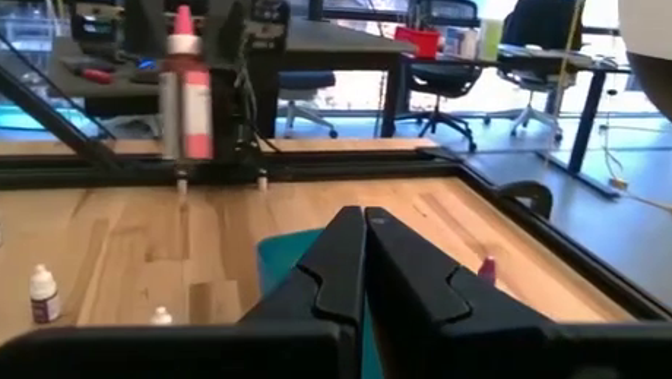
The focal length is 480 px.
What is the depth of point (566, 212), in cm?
259.1
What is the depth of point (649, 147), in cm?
371.0
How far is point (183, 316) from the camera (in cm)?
39.6
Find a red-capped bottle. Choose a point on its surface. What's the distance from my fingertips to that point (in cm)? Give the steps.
Where the fingertips would meet: pixel (369, 224), depth ≈ 10.9 cm
Red-capped bottle: pixel (186, 73), depth ≈ 36.1 cm
Forward = object depth - fingertip depth = 36.1 - 10.9 = 25.2 cm
Right of the fingertips ≈ -11.5 cm
Down from the fingertips ≈ -7.1 cm
Distance = sqrt(forward^2 + right^2 + down^2) = sqrt(25.2^2 + (-11.5)^2 + (-7.1)^2) = 28.6 cm
